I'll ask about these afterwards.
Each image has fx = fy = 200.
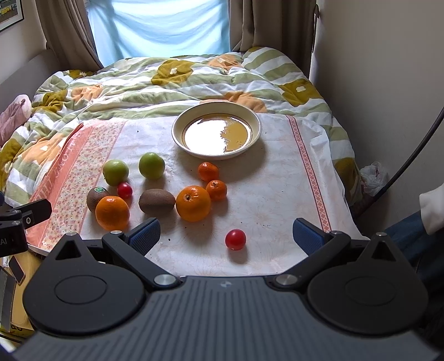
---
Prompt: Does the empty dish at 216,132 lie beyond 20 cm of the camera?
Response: Yep.

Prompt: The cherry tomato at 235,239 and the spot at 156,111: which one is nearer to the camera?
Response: The cherry tomato at 235,239.

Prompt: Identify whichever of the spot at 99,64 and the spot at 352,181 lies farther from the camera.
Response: The spot at 99,64.

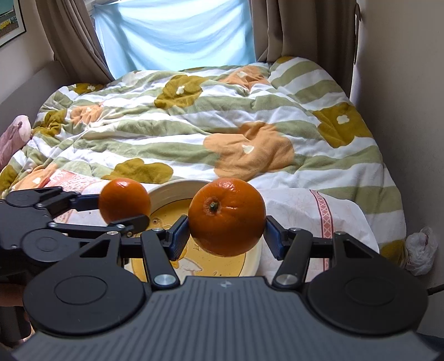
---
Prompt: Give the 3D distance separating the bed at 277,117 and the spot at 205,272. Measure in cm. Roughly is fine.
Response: 59 cm.

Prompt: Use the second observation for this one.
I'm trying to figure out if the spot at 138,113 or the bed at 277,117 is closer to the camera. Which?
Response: The bed at 277,117.

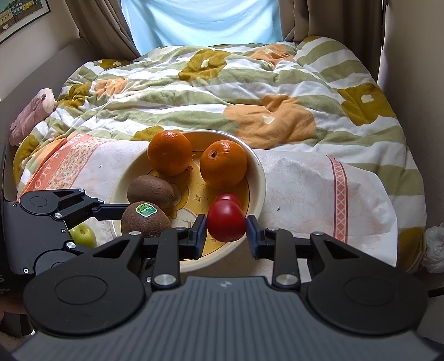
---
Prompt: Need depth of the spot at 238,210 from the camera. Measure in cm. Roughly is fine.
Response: 14 cm.

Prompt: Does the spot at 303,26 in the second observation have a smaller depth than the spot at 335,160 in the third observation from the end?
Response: Nope.

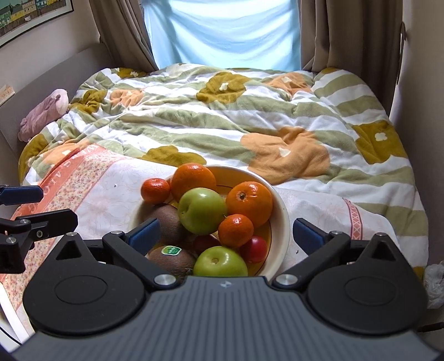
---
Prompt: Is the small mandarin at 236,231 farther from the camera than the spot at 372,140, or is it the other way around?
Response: The spot at 372,140.

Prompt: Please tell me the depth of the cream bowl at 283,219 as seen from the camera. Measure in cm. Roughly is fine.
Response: 23 cm.

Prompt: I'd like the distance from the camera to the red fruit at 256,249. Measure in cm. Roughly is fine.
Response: 21 cm.

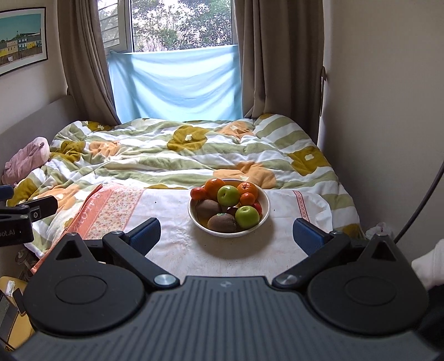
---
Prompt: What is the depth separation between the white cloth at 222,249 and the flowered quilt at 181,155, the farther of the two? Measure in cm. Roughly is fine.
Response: 70 cm.

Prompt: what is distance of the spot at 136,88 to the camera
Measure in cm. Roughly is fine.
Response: 162 cm.

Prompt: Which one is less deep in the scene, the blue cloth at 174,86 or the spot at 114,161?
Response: The spot at 114,161.

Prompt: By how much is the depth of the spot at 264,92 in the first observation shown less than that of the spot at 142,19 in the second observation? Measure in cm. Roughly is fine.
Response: 19 cm.

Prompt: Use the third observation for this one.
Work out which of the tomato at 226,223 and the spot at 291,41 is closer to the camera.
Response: The tomato at 226,223.

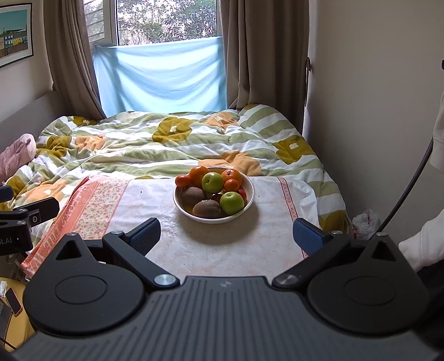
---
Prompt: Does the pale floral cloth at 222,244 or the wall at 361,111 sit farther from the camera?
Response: The wall.

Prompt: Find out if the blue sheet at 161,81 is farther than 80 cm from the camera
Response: Yep.

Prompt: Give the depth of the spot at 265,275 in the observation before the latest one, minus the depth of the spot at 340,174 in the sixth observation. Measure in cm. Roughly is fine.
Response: -71 cm.

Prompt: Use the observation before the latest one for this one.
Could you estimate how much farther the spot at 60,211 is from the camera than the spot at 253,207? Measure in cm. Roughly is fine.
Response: 25 cm.

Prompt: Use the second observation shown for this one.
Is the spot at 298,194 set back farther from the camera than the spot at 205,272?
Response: Yep.

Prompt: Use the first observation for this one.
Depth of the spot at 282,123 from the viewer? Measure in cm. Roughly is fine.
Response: 51 cm.

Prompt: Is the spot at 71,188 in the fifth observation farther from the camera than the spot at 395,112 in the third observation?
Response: Yep.

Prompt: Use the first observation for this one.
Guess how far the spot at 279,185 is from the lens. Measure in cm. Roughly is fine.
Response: 39 cm.

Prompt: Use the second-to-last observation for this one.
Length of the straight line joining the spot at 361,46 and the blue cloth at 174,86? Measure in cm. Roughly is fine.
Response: 143 cm.

